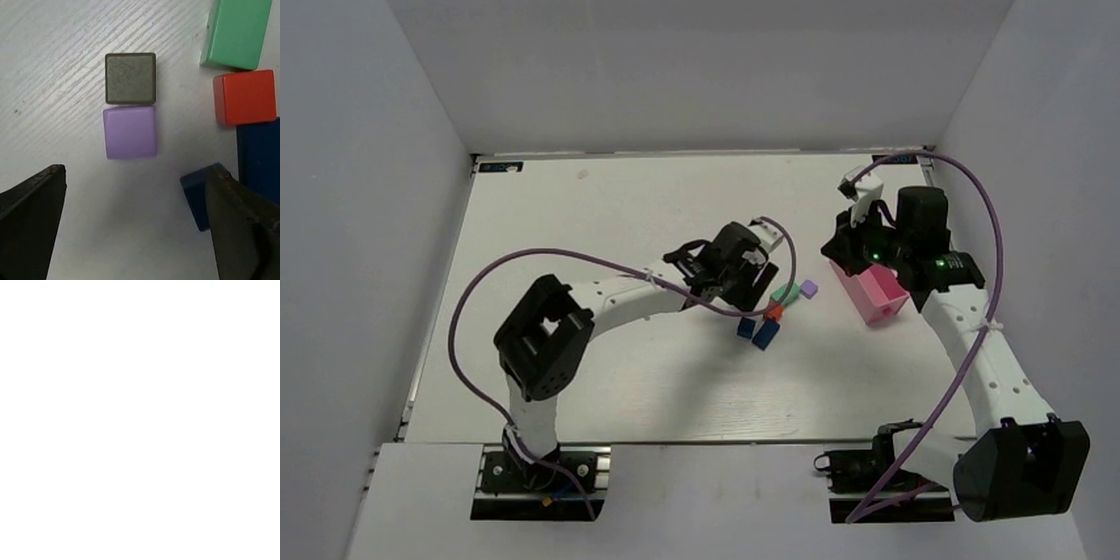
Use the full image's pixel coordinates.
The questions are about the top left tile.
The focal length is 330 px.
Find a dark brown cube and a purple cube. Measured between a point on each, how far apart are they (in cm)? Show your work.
Dark brown cube: at (131, 79), depth ~ 18.9 cm
Purple cube: at (131, 132), depth ~ 19.3 cm
Difference across the image ~ 3.1 cm
Depth difference = 19.3 - 18.9 = 0.4 cm
Distance = sqrt(difference across the image**2 + depth difference**2) = sqrt(3.1**2 + 0.4**2) = 3.1 cm
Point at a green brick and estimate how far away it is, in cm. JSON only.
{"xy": [241, 12], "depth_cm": 18.3}
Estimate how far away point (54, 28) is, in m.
0.21
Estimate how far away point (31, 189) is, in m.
0.11
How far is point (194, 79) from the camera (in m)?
0.22
